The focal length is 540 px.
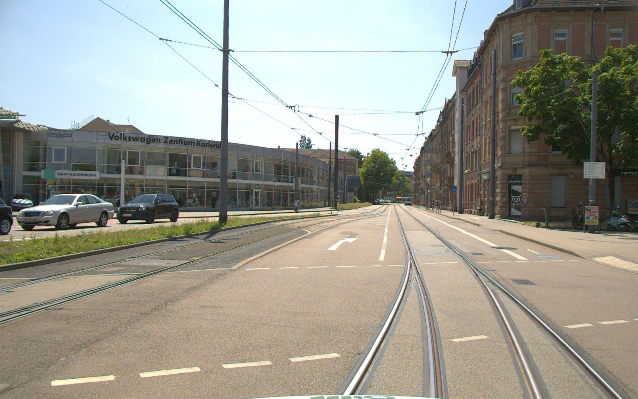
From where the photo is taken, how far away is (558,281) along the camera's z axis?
1108 cm

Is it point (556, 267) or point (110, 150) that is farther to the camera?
point (110, 150)

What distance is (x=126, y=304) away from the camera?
736 centimetres

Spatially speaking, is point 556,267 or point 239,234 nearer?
point 556,267

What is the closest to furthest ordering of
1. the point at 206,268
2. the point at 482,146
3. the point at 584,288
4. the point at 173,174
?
the point at 584,288 → the point at 206,268 → the point at 482,146 → the point at 173,174

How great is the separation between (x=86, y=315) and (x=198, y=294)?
1.97 meters

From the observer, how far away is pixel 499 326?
6815mm

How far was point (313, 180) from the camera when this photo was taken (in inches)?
3134

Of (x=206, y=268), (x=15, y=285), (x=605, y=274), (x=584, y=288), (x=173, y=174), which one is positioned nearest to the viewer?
(x=15, y=285)

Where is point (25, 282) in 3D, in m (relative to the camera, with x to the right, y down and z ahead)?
(-5.11, 1.40, 9.17)

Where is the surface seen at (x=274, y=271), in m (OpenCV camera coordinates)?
(-1.04, 1.49, 11.11)

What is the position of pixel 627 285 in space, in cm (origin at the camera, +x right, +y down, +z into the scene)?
(621, 173, 1097)

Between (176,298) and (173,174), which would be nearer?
(176,298)

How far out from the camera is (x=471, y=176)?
59.6 meters

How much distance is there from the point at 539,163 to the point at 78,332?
131 feet

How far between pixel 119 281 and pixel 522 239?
19092mm

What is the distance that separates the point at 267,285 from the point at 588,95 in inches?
1062

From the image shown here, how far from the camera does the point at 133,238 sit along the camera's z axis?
16637mm

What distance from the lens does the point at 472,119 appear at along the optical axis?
195 ft

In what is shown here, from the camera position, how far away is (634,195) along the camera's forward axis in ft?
132

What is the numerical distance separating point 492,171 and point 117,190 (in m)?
34.9

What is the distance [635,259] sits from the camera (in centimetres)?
1579

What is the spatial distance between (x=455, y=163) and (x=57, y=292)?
215 feet
